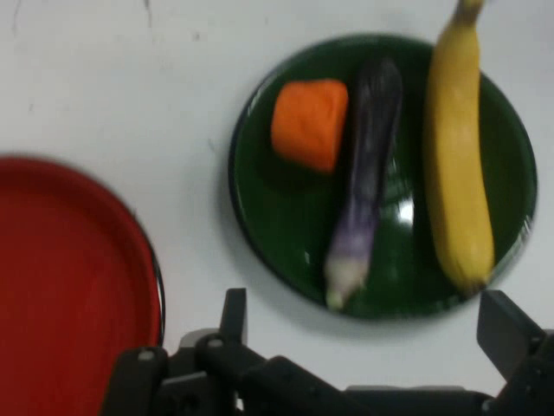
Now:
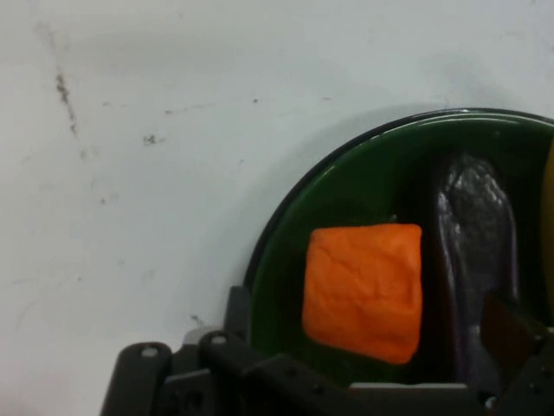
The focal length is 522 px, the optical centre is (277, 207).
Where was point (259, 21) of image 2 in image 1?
out of view
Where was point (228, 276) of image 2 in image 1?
[232, 111]
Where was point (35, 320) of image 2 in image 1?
[109, 117]
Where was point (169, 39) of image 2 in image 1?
out of view
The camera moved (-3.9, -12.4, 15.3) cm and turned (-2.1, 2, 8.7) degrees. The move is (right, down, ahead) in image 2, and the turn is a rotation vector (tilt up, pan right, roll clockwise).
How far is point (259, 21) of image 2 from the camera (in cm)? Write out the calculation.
In image 1: out of view, so can't triangulate
Depth: about 30.8 cm
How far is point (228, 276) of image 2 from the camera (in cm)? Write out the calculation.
In image 1: (232, 111)
Lens distortion: small
Without the rotation = (232, 111) rotated by (2.1, -2, -8.7) degrees = (198, 100)
Disparity in y = 100 - 276 = -176 px
Pixels from centre = 100 - 207 = -107 px
Depth = (focal length * move down - pixels from centre * move ahead) / disparity = (522 * (-12.4) - (-107) * 15.3) / (-176) = (-6472.8 - (-1637.1)) / (-176) = -4835.7 / (-176) = 27.5 cm
